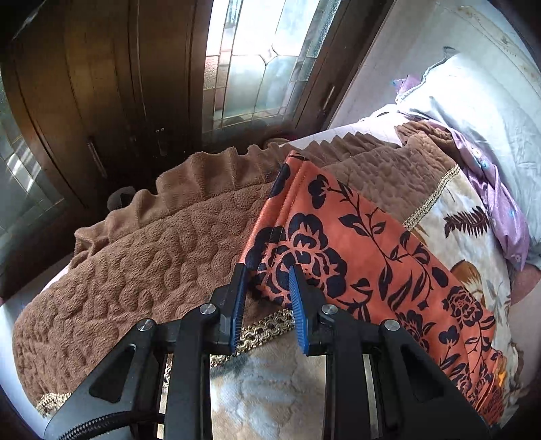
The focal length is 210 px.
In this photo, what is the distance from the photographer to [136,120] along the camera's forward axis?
37.5cm

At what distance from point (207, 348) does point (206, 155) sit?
138mm

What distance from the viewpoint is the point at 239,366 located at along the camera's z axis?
102 millimetres

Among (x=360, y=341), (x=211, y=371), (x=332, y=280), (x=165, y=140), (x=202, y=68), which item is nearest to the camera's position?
(x=360, y=341)

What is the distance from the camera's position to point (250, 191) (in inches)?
6.23

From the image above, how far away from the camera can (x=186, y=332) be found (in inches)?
2.56

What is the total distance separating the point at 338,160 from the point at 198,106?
429 millimetres

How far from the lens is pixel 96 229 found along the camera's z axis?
0.123 meters

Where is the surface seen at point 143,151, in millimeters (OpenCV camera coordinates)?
(-339, -190, 471)

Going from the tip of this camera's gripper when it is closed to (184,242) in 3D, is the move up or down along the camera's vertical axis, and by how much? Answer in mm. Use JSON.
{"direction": "up", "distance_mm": 21}

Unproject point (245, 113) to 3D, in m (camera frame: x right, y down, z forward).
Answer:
(-0.068, -0.338, 0.592)

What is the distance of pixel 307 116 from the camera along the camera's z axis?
75.9cm

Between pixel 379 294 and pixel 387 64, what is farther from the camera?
pixel 387 64

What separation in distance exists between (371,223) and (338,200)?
0.125 feet

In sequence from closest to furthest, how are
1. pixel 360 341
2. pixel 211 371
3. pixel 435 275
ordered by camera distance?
pixel 360 341
pixel 211 371
pixel 435 275

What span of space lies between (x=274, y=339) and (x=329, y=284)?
0.174 feet

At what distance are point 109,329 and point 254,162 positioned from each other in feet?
0.555

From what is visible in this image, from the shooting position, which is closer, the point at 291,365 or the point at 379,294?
the point at 291,365

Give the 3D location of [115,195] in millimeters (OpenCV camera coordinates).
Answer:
(-466, -81, 510)

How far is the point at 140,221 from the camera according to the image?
0.130 meters

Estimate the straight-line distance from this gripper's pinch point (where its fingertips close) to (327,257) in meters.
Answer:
0.046

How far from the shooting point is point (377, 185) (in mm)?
212

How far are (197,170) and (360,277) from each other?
149mm

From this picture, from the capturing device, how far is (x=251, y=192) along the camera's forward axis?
15.8 centimetres

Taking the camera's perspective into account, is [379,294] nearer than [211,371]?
No

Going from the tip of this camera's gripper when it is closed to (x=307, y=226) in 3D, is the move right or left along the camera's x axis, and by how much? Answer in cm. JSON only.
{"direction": "right", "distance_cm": 2.9}

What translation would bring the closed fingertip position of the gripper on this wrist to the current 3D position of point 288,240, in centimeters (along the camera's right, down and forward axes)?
(1.4, -2.2, 1.0)
